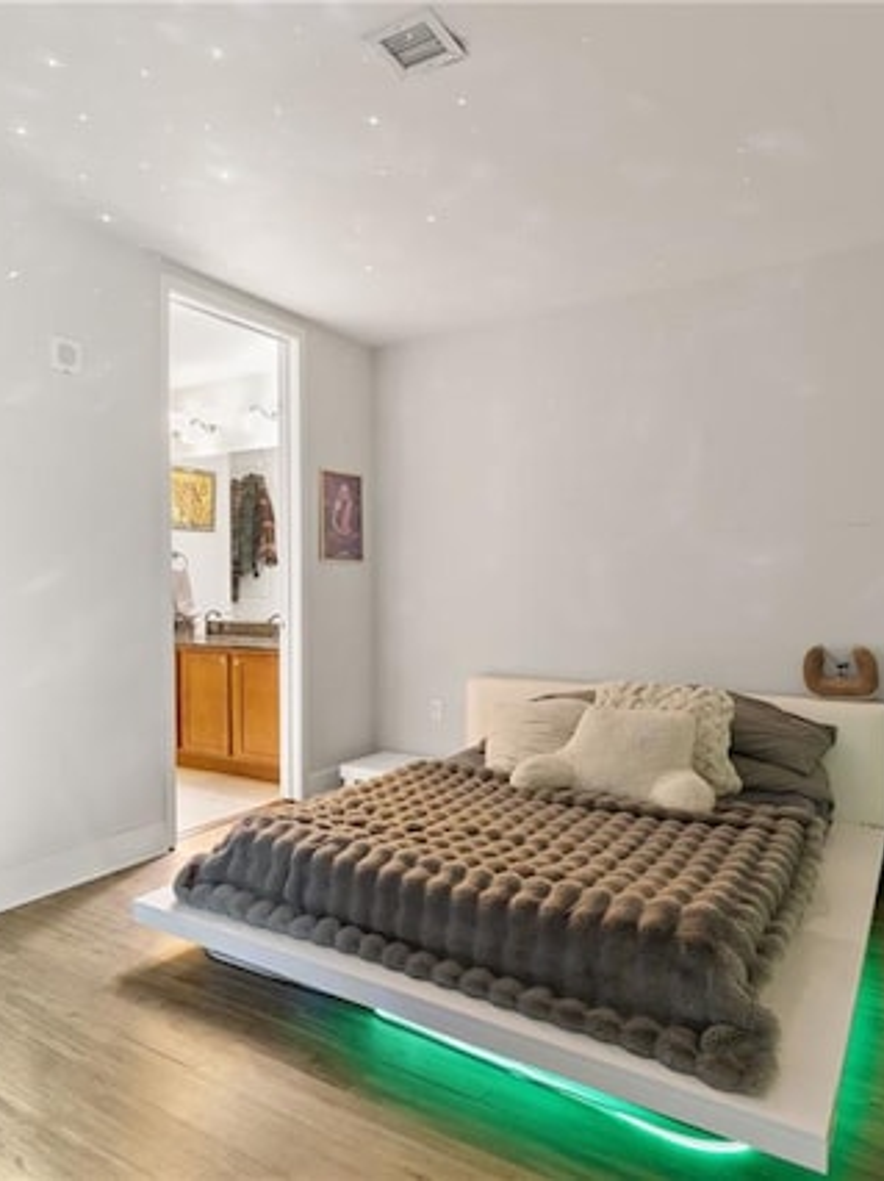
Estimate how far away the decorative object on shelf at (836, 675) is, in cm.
342.6
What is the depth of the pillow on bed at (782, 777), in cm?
316.0
